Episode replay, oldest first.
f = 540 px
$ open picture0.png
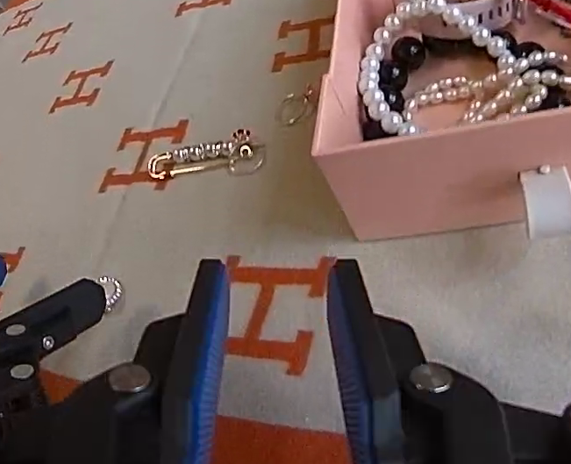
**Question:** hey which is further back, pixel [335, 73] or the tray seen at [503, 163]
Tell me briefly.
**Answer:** Pixel [335, 73] is the more distant one.

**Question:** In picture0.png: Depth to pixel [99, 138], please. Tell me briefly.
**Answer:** Around 296 mm.

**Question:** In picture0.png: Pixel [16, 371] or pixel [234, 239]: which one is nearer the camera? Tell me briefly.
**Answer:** Pixel [16, 371] is closest.

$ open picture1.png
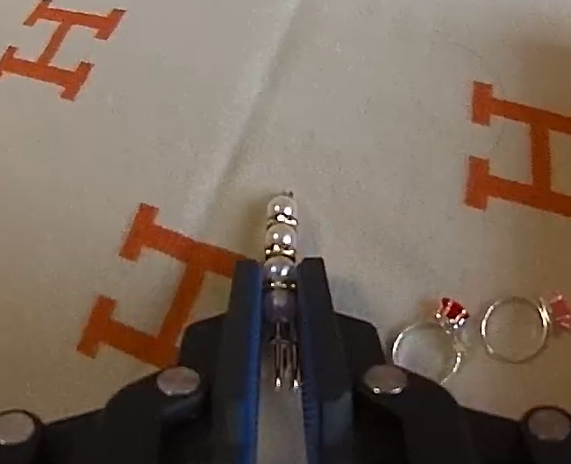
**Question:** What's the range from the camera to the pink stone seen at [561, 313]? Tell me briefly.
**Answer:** Looks like 125 mm.

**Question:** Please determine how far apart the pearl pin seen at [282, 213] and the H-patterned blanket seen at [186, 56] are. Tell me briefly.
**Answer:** Straight line: 70 mm.

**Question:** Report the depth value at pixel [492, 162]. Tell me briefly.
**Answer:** Around 145 mm.

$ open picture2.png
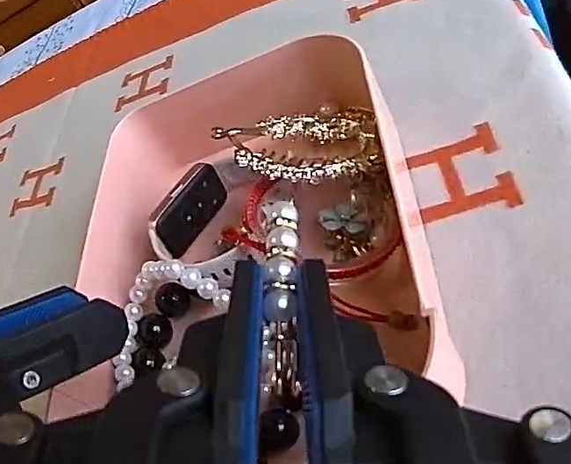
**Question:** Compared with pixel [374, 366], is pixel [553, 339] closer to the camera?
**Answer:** No

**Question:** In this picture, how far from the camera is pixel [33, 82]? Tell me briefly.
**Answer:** That's 466 mm.

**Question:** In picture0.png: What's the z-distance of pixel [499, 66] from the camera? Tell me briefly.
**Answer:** Depth: 191 mm.

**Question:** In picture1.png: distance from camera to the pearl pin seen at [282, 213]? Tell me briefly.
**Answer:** The depth is 140 mm.

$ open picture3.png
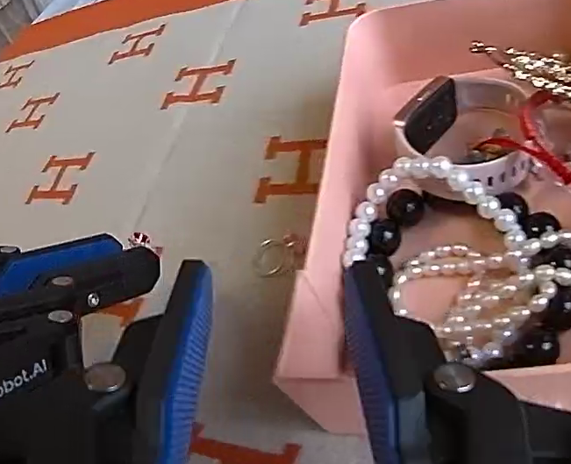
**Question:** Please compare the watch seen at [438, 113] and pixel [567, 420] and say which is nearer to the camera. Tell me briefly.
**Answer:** Pixel [567, 420] is closer.

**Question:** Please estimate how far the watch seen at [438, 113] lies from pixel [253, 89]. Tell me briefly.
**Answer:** I get 131 mm.

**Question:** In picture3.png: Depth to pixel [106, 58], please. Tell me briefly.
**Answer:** It's 420 mm away.

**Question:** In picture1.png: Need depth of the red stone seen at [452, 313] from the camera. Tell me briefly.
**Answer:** Depth: 128 mm.

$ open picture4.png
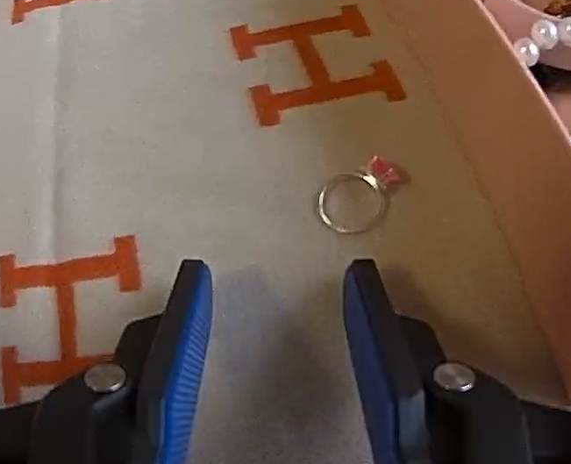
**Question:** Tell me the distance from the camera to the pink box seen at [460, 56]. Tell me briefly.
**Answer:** Roughly 127 mm from the viewpoint.

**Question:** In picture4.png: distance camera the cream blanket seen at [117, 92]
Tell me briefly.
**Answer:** Its depth is about 168 mm.

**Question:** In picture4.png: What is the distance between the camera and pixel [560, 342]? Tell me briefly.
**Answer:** Roughly 116 mm.

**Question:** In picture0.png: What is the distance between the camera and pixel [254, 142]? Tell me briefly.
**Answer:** I'd say 241 mm.

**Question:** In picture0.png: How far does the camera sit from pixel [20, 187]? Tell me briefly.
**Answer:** Somewhere near 303 mm.

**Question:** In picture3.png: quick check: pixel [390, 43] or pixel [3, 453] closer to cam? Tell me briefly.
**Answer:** Pixel [3, 453] is nearer.

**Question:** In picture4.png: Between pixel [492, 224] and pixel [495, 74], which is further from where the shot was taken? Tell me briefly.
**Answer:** I think pixel [492, 224].

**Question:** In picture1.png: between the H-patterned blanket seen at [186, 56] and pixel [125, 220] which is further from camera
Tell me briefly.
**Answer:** The H-patterned blanket seen at [186, 56] is further.

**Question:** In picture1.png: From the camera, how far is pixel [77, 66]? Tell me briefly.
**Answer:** Pixel [77, 66] sits about 175 mm away.

